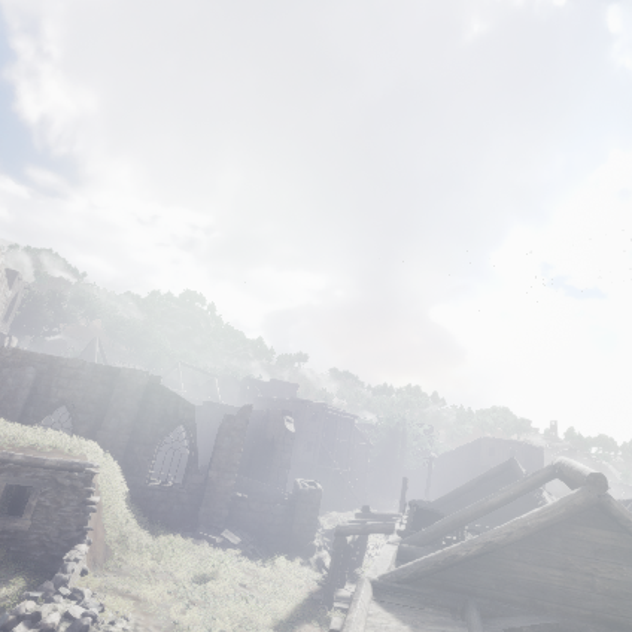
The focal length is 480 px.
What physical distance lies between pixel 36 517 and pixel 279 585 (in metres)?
9.14

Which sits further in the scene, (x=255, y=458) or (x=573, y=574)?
(x=255, y=458)

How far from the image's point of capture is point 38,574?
1553 centimetres

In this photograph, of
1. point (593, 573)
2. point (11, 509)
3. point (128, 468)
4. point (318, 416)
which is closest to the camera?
point (593, 573)

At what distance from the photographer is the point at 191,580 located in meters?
18.0

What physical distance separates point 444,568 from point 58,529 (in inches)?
472

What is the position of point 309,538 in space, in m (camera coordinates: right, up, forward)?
(-0.02, -11.47, 26.28)

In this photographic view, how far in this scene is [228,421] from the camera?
86.0 feet

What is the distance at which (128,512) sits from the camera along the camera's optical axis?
2049cm

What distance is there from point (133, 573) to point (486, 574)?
39.5 ft

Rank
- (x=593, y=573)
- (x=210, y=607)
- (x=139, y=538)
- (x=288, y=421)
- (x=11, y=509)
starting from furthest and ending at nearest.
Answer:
(x=288, y=421), (x=139, y=538), (x=11, y=509), (x=210, y=607), (x=593, y=573)

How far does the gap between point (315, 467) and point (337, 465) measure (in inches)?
121

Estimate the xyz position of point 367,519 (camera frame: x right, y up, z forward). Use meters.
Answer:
(2.50, -8.86, 21.75)

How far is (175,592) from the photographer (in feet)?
55.4

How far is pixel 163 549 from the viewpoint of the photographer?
19.1 m

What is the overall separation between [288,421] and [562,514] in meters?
27.1

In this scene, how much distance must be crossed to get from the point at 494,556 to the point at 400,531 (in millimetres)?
6884

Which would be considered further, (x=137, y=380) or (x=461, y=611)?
(x=137, y=380)

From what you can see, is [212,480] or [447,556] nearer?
[447,556]

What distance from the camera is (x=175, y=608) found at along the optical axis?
50.8ft

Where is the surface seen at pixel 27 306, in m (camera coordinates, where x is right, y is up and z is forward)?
(-46.71, 2.08, 87.04)

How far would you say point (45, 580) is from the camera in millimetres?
15329

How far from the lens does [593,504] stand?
379 inches
